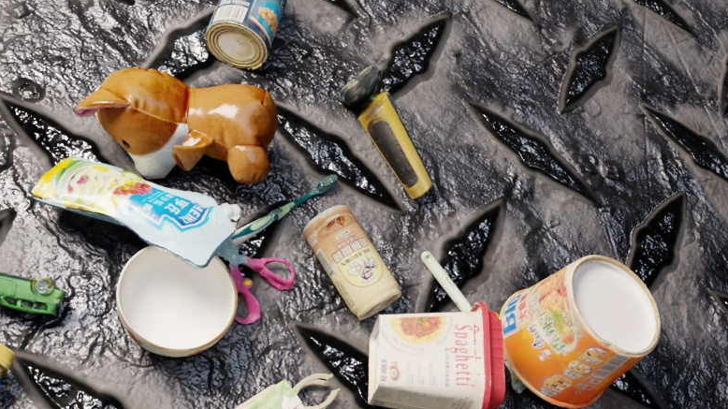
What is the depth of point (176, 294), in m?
0.801
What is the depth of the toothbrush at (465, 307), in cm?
96.3
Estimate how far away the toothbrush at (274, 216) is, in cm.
93.4
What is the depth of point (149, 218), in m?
0.821
